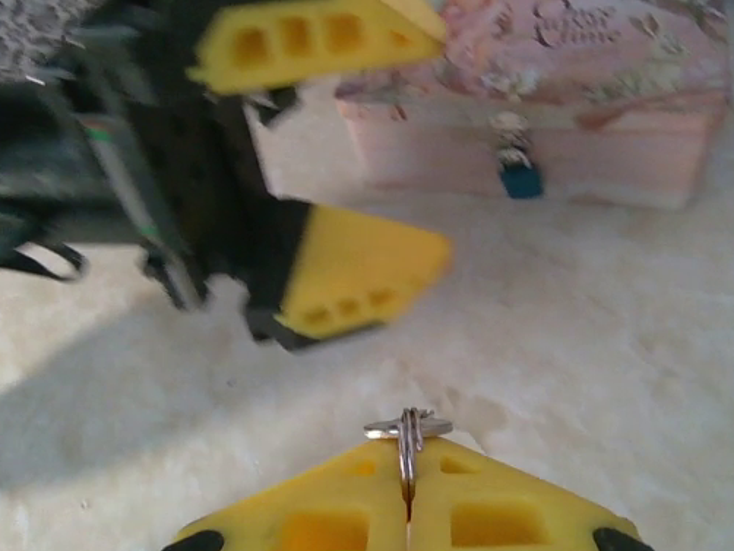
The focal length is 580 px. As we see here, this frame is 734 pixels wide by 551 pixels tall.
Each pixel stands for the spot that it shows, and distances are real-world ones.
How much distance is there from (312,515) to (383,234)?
0.511 ft

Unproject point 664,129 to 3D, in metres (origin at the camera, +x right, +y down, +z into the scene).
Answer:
(0.172, -0.084, 0.319)

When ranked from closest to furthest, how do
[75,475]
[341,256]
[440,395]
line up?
1. [341,256]
2. [440,395]
3. [75,475]

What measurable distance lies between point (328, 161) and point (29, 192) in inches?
12.49

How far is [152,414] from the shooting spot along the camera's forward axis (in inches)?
14.92

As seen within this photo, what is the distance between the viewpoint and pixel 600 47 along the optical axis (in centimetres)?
35.4

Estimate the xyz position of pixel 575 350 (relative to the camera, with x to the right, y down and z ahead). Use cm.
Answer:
(12.3, 4.4, 33.5)

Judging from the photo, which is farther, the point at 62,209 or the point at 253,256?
the point at 253,256

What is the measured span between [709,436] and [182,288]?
27.0cm

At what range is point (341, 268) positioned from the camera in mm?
212

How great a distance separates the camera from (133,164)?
0.154 metres

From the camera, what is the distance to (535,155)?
36.7 cm

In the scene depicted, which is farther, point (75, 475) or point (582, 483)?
point (75, 475)

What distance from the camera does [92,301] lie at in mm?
449

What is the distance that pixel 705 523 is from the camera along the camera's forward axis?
270 mm

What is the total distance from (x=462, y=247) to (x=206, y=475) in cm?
21.6

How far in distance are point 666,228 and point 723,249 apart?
0.036 metres

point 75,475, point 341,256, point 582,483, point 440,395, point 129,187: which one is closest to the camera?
point 129,187

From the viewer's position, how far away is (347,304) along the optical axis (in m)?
0.210

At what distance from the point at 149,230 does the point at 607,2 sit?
355mm

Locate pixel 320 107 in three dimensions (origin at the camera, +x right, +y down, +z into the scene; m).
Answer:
(-0.042, -0.154, 0.523)

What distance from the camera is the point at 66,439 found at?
383mm

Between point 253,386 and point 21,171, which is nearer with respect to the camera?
point 21,171
